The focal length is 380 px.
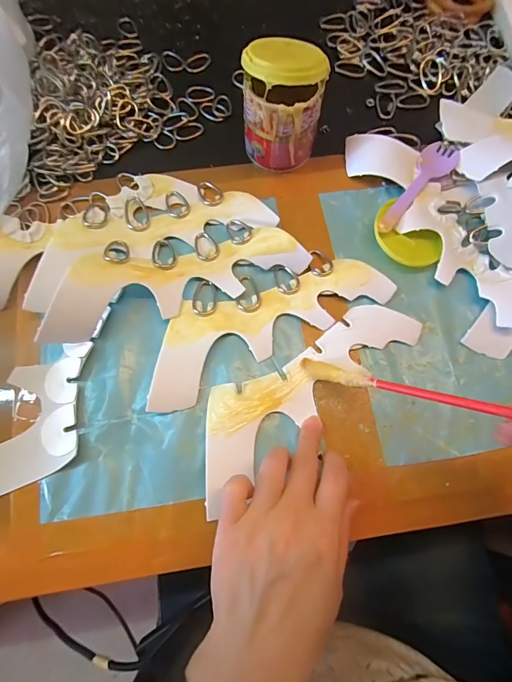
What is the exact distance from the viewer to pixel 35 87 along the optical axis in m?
0.346

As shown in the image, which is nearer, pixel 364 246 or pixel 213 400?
pixel 213 400

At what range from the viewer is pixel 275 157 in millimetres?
339

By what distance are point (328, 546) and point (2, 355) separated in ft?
0.932

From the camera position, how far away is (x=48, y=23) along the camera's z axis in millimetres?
409

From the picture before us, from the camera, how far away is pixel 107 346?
12.06 inches

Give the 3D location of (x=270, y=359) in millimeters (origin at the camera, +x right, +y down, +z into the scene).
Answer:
(12, 15, 306)

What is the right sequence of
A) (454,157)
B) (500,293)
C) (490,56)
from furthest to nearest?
1. (490,56)
2. (454,157)
3. (500,293)

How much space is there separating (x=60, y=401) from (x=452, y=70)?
0.485 m

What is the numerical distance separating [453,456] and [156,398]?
0.750 ft

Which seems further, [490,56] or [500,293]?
[490,56]

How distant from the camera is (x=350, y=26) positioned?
0.407 m

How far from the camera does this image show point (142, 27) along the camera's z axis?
410 mm

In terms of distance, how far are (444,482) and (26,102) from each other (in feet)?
1.474

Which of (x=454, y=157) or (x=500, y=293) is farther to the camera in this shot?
(x=454, y=157)

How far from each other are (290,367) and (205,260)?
4.63 inches

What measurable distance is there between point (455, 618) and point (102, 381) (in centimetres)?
44.5

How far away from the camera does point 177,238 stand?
0.331 m

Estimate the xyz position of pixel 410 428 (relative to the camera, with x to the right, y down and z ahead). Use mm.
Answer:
(120, 68, 291)

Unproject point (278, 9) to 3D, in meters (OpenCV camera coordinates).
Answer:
(0.025, -0.366, 0.417)

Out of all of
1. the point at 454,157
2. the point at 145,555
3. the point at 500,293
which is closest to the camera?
the point at 145,555

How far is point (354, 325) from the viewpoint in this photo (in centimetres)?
30.9

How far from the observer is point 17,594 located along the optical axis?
25.8 centimetres
